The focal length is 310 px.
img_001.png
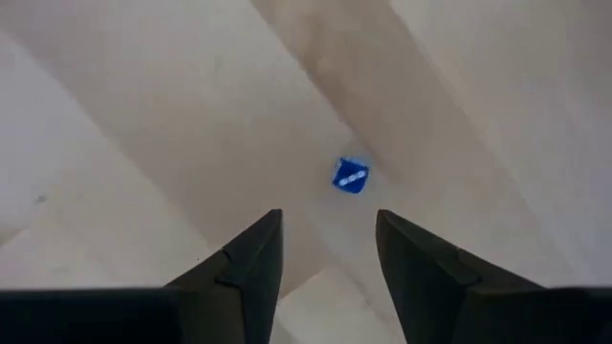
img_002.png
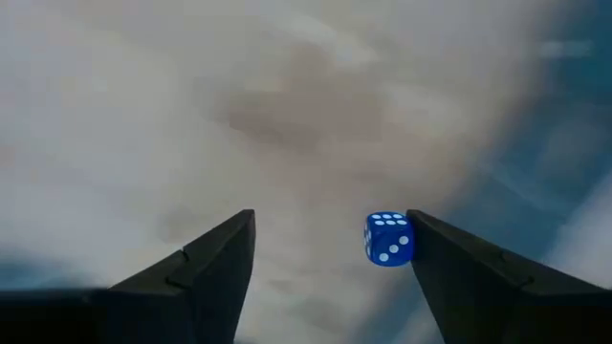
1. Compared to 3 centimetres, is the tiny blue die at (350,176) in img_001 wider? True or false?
false
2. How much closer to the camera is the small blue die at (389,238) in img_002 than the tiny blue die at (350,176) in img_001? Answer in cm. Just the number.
5.0
